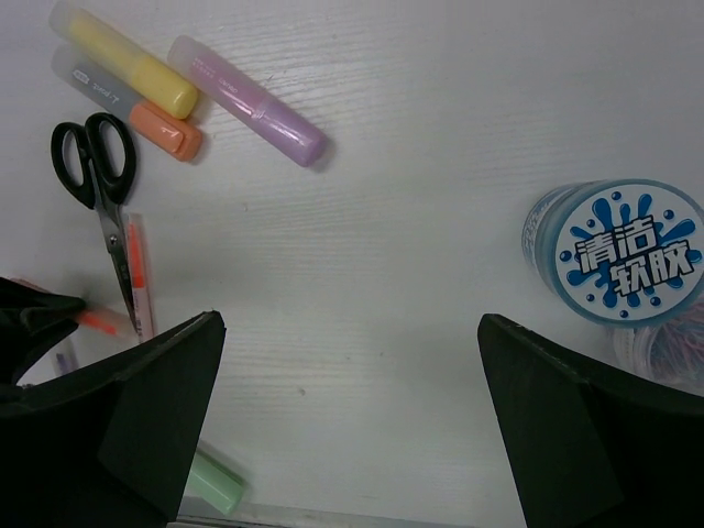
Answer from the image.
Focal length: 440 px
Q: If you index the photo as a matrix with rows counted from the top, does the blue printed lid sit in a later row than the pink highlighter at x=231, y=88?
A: yes
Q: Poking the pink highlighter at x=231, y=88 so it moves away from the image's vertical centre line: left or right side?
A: right
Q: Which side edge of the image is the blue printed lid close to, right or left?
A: right
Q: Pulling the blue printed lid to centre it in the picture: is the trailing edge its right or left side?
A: right
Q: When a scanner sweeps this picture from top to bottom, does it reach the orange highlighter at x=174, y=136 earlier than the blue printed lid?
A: yes
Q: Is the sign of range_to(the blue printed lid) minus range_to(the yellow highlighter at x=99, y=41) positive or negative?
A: negative
